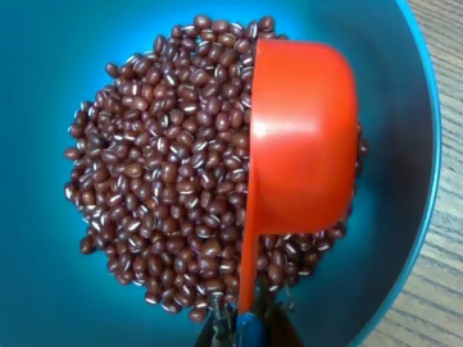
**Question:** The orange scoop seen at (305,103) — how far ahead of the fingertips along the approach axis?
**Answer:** 4 centimeters

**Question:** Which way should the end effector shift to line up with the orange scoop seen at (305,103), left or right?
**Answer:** right

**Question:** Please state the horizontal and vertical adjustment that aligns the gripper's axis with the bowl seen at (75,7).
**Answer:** left 7 centimeters and up 6 centimeters

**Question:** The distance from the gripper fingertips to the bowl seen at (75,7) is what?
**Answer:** 14 centimeters

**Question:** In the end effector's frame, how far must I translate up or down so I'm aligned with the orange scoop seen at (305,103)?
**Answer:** up 4 centimeters

